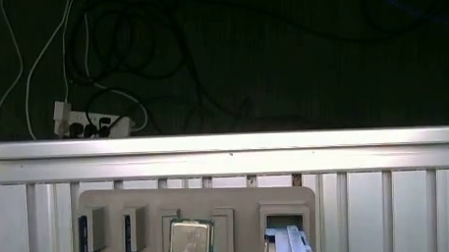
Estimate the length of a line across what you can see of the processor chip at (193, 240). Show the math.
Physical size ~ 3.5 cm
Opposite edges: (170, 240), (211, 241)
Size in pixels = sqrt((211 - 170)**2 + (241 - 240)**2) = 41 px
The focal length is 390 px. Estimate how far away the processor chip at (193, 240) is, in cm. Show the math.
Distance from the camera = focal length * physical size / size in pixels = 390 * 3.5 / 41 = 33.3 cm
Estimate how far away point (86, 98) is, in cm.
117.1
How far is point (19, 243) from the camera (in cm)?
34.6
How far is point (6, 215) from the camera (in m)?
0.345
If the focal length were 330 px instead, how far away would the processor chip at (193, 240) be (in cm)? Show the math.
Distance from the camera = focal length * physical size / size in pixels = 330 * 3.5 / 41 = 28.2 cm
